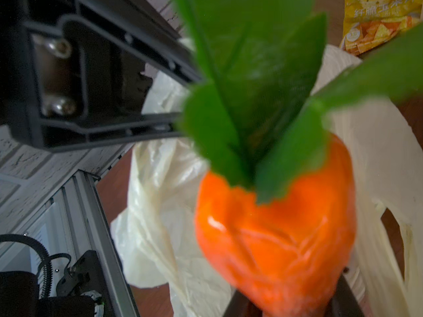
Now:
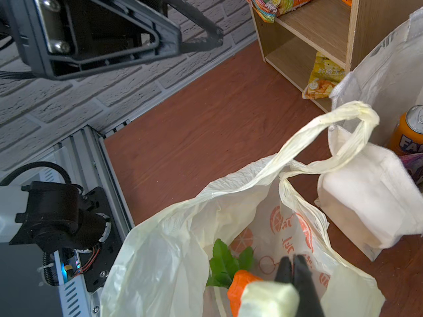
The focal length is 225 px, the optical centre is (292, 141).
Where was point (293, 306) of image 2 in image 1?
moved
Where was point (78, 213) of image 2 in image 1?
[32, 316]
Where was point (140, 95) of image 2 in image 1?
hidden
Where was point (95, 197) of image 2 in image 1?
[85, 266]
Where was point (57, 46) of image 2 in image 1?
moved
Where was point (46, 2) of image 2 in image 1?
moved
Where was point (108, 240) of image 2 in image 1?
out of view
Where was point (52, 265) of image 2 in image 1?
out of view
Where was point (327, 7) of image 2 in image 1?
out of view
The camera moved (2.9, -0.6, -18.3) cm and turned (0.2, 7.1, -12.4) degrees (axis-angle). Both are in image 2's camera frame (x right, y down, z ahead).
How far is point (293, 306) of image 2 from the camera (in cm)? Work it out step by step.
Match in image 1: it moved, so can't triangulate
Depth ~ 6.8 cm
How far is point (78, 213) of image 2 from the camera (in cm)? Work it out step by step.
Match in image 1: (32, 316)
Lens distortion: small, but non-square pixels can throw off triangulation
Depth ~ 38.0 cm
